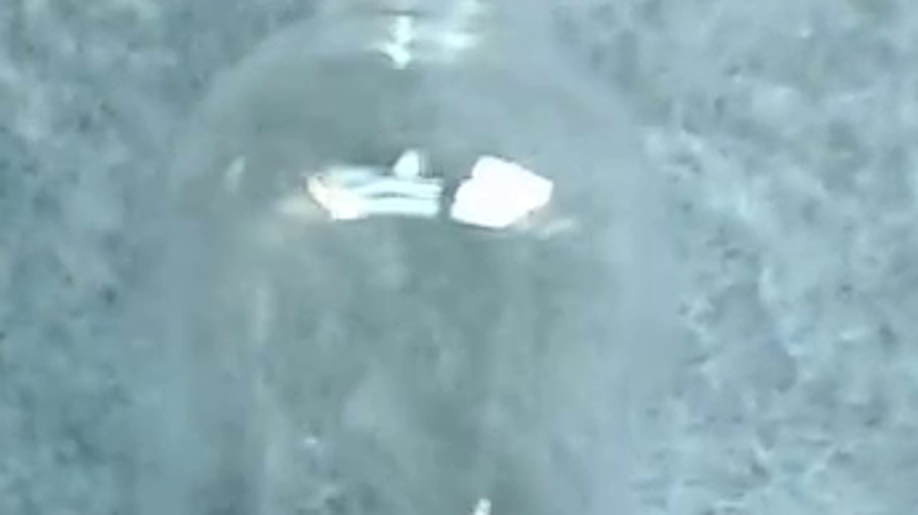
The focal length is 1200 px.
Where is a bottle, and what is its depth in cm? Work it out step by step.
Location: (404, 297)
Edges: (147, 391), (634, 421)
Size in the image = √((634 − 147)² + (421 − 391)²) = 488 px
Actual size ≈ 4.8 cm
Depth = focal length × actual size ÷ size in the image = 1200 × 4.8 ÷ 488 = 11.8 cm
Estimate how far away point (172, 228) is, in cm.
11.3
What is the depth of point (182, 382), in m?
0.11
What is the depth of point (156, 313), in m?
0.12
